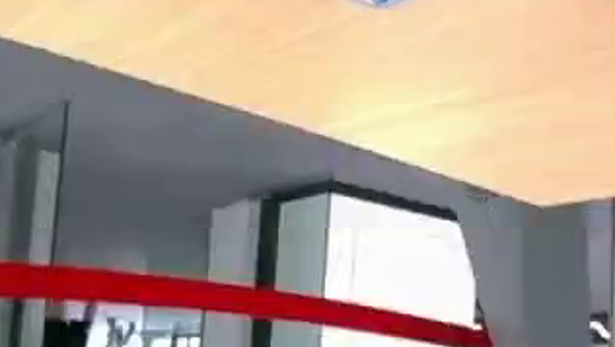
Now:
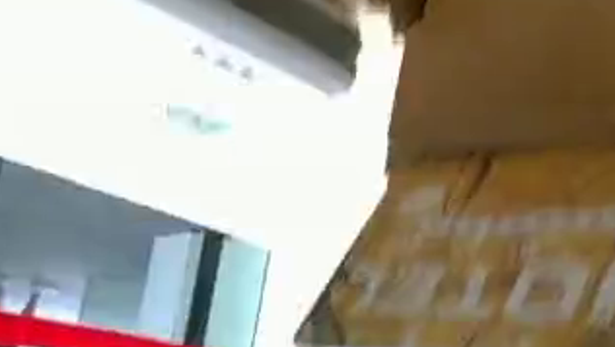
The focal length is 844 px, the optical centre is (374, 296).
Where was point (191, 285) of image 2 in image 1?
[255, 244]
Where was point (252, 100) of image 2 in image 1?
out of view
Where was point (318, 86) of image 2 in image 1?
out of view
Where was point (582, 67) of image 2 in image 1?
out of view
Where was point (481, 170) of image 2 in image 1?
out of view
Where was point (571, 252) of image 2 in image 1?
out of view
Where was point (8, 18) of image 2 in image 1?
out of view
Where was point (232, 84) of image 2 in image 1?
out of view
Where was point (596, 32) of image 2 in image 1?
out of view
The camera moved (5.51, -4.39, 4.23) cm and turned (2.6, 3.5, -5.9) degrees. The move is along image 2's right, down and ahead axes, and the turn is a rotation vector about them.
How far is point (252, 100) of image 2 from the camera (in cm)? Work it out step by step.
In image 1: out of view, so can't triangulate
Depth ≈ 26.4 cm
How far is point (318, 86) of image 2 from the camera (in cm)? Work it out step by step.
In image 1: out of view, so can't triangulate
Depth ≈ 25.0 cm
